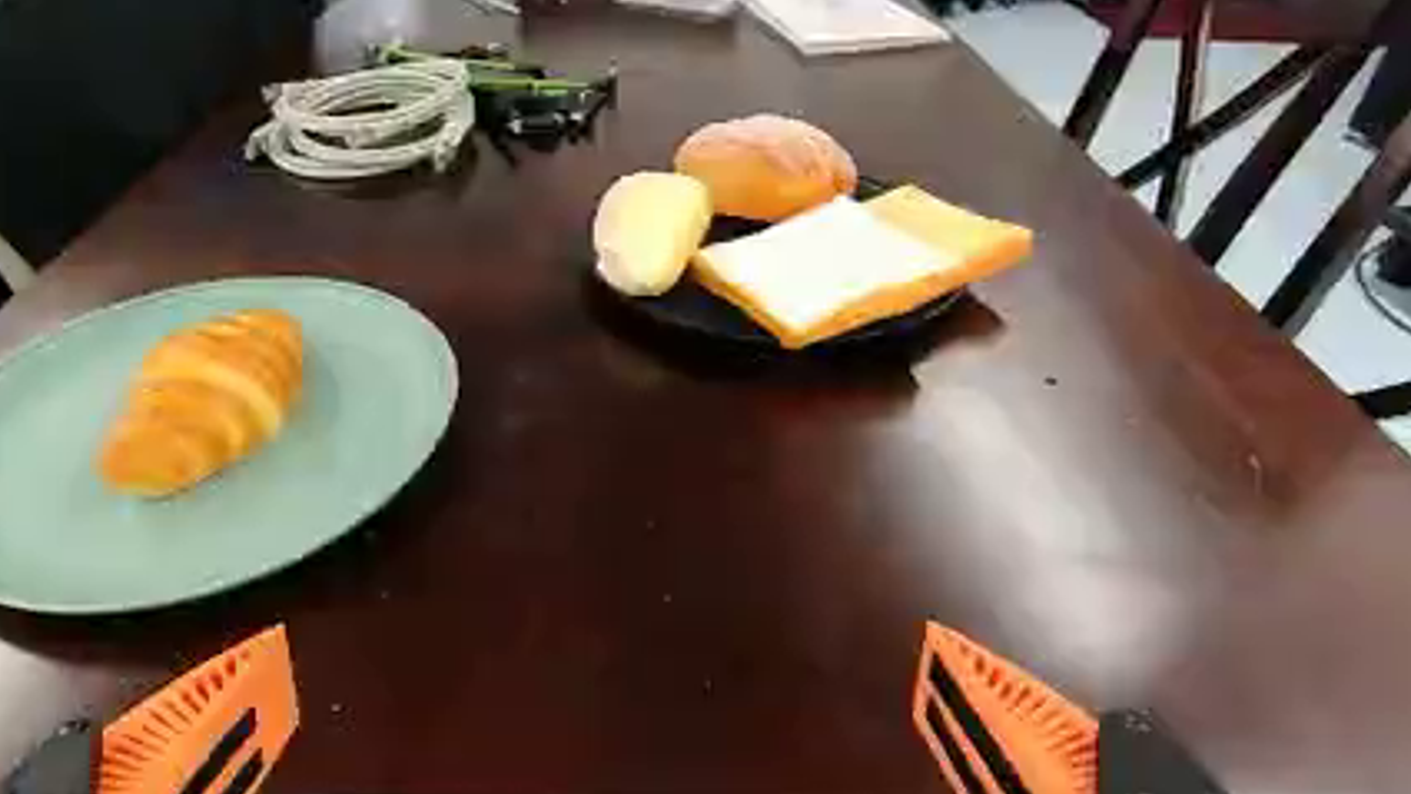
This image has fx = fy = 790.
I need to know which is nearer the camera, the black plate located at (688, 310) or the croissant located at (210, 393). croissant
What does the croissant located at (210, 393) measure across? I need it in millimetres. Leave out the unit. 68
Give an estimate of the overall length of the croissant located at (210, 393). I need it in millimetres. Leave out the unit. 111
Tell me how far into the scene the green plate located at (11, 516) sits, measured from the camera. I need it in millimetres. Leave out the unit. 352
